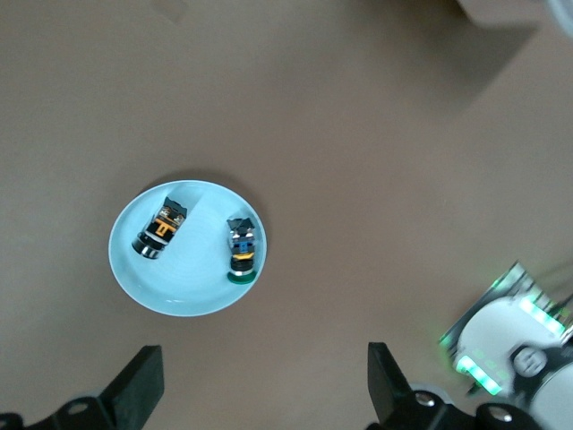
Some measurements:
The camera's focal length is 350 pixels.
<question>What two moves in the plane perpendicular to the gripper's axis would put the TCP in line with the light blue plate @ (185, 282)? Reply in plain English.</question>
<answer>To center the light blue plate @ (185, 282) on the tool axis, the gripper moves 12.7 centimeters to the left and 4.7 centimeters down.</answer>
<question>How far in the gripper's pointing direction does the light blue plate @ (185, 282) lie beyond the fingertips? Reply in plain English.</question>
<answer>The axial distance from the jaws to the light blue plate is 28.9 centimeters.</answer>
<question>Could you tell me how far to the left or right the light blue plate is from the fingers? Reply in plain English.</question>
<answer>For the fingers to line up with the light blue plate, the hand should shift 12.7 centimeters to the left.</answer>
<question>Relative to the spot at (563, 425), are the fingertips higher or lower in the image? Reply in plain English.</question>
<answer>In the image, the fingertips appear higher than the spot at (563, 425).</answer>
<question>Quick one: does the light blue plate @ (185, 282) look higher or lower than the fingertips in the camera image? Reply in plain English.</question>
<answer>In the camera image, the light blue plate @ (185, 282) appears higher than the fingertips.</answer>
